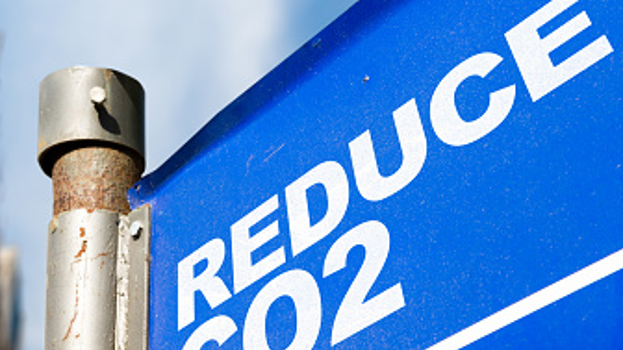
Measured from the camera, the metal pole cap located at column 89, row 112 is 121 cm away.
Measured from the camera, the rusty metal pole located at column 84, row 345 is 114 cm away.
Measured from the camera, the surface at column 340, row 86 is 110 cm away.
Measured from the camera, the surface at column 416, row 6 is 108 cm away.
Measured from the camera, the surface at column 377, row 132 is 107 cm away.
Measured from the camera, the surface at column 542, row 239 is 96 cm away.
